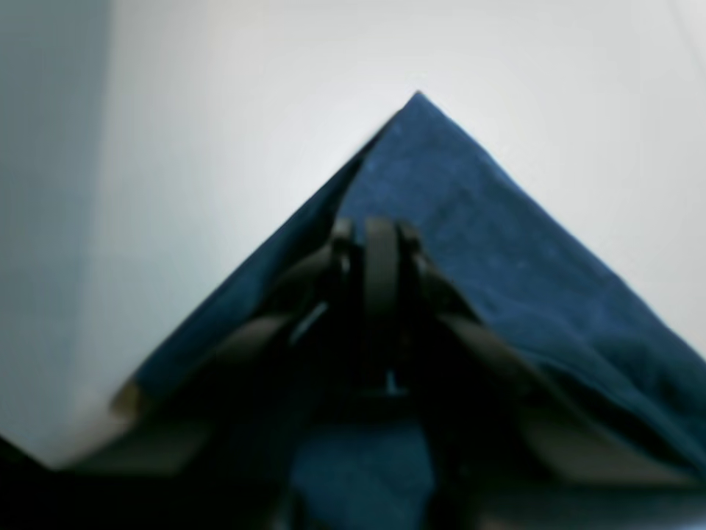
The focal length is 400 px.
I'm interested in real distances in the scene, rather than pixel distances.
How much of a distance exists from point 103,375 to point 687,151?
38.7cm

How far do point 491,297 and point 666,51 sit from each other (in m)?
0.278

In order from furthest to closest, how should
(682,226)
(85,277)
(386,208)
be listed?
(682,226), (386,208), (85,277)

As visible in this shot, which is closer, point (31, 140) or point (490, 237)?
point (31, 140)

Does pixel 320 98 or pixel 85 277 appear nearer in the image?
pixel 85 277

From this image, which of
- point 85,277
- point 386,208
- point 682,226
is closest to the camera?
point 85,277

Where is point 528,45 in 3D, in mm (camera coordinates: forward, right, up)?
(255, 114, 142)

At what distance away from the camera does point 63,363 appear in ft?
0.462

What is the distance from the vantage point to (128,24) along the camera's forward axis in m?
0.174

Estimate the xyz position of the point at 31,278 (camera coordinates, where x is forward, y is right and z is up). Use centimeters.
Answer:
(14.3, -11.3, -0.5)

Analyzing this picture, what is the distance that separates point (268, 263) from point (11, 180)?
0.096 metres

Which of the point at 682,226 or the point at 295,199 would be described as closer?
the point at 295,199

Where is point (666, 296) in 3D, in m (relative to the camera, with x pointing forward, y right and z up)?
(0.245, 0.199, -0.020)

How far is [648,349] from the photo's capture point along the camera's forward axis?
0.227 m

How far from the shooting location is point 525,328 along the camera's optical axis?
0.685 ft

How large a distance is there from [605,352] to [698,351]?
0.249 feet

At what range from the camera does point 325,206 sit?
185 millimetres

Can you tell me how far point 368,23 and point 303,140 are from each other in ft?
0.273

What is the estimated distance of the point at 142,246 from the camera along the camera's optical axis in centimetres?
15.7

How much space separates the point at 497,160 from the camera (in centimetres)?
22.5

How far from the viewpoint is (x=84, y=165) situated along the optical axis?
15.7 centimetres

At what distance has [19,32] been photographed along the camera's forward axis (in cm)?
16.0

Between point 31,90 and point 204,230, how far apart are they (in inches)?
3.25
